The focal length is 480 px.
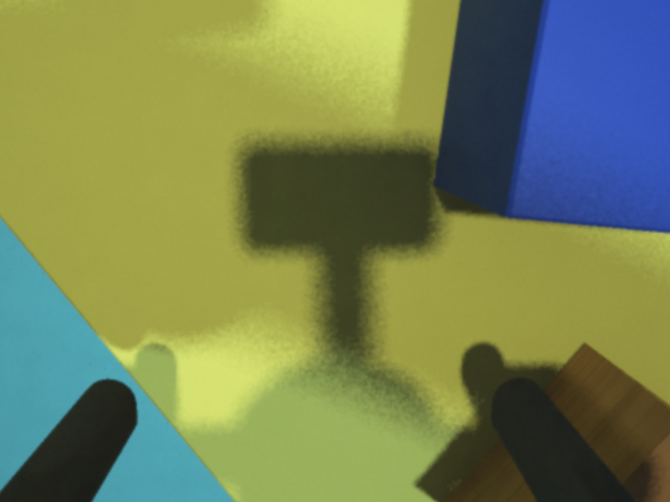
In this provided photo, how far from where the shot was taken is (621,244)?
15.5cm

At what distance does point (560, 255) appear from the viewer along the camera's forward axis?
155 millimetres

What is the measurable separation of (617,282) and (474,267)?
47mm

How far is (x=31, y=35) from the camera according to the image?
13.3 centimetres

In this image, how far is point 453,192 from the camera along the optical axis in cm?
12.6

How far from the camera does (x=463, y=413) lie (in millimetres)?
167

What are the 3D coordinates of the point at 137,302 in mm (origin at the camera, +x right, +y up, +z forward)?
(-63, -16, 153)

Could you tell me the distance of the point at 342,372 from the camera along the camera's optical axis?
0.531ft

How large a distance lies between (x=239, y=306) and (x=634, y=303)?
0.420 feet

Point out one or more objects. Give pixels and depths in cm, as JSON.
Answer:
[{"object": "block", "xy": [645, 458], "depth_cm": 12.2}, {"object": "box", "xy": [617, 64], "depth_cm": 8.6}]

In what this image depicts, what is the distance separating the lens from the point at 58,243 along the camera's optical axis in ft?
0.483

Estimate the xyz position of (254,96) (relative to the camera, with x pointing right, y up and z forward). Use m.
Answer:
(-0.024, 0.045, 0.139)

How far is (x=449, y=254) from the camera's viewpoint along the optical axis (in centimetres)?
15.3

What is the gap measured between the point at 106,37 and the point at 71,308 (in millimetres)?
808

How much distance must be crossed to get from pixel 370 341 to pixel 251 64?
0.094 meters
